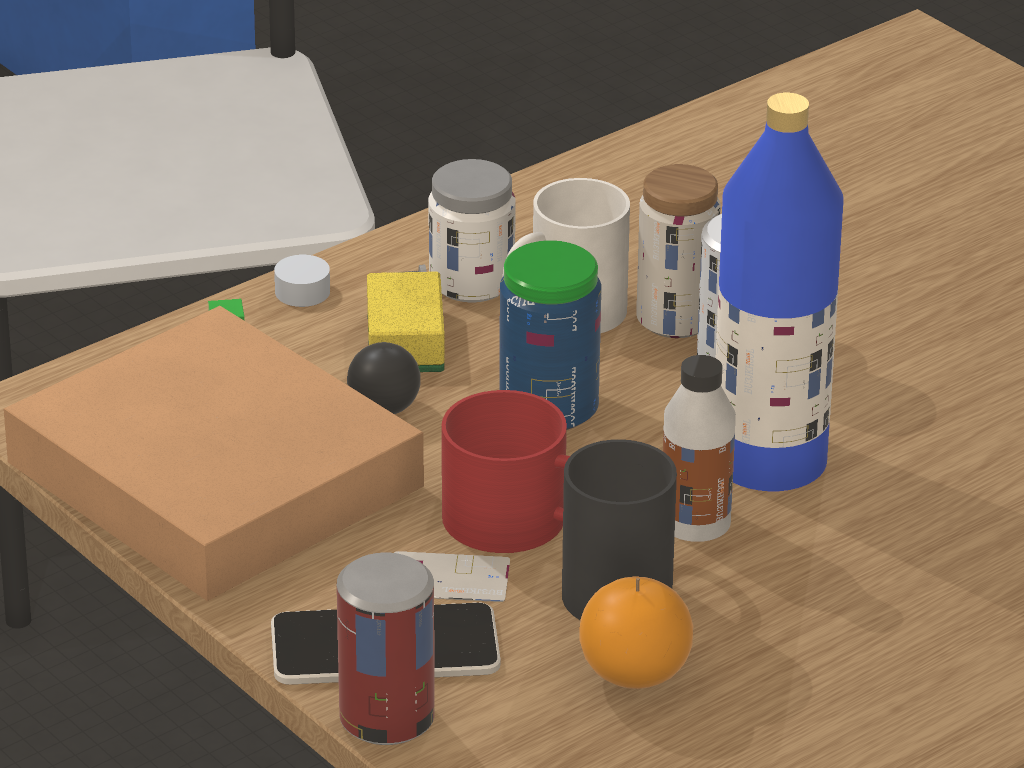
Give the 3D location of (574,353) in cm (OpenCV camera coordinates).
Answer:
(4.7, -2.3, 300.7)

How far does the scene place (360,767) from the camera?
8.944 ft

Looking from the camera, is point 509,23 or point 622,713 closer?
point 622,713

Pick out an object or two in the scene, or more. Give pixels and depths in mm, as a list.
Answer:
- jar [552, 326]: 2988 mm
- bottle [701, 450]: 2886 mm

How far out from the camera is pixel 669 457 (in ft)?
9.282

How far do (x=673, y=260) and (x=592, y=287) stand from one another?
0.137m

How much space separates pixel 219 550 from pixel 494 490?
205 mm

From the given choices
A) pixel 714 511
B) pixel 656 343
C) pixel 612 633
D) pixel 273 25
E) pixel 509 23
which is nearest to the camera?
pixel 612 633

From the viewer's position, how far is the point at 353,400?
299.2 cm

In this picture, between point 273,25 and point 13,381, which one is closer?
point 13,381

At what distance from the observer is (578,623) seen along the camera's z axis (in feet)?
9.346

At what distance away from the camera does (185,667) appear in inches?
169.33

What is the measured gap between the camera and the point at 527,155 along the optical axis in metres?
5.206

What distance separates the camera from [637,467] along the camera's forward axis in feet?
9.365

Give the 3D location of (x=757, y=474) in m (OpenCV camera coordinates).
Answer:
(0.184, 0.068, 2.979)

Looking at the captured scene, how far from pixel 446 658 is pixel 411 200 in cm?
235.1

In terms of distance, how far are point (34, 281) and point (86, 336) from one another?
734mm

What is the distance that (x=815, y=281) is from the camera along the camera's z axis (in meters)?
2.889
